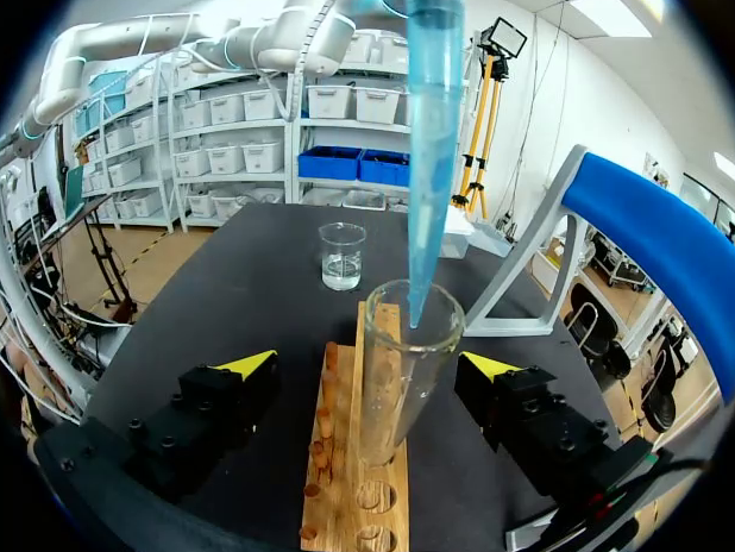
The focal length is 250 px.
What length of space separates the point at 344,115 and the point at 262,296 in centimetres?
149.8

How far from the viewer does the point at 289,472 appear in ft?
0.53

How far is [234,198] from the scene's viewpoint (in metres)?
1.72

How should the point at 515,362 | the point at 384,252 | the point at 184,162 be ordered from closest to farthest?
1. the point at 515,362
2. the point at 384,252
3. the point at 184,162

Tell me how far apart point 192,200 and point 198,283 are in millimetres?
2095

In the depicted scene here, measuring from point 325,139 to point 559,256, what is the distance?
7.350 feet

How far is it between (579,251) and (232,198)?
82.01 inches

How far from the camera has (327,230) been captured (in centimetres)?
35.4

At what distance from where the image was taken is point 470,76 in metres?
1.19

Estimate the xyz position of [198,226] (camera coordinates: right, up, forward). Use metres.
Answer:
(-1.668, 0.469, 2.025)

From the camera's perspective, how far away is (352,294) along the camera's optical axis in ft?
1.21

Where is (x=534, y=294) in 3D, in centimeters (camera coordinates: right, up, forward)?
(31.9, -3.8, 40.3)

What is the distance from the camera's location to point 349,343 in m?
0.30

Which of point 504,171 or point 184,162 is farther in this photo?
point 504,171

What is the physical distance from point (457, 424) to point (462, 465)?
0.05 metres

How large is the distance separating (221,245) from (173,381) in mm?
303

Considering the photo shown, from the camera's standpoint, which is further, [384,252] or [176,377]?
[384,252]

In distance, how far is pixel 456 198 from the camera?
155.9 cm

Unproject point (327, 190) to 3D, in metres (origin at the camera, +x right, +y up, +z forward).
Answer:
(-0.339, 0.717, 2.021)

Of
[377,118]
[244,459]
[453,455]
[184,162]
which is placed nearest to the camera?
[244,459]

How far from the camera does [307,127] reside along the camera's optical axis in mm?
1750

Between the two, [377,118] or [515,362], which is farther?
[377,118]

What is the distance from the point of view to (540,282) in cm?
182.3
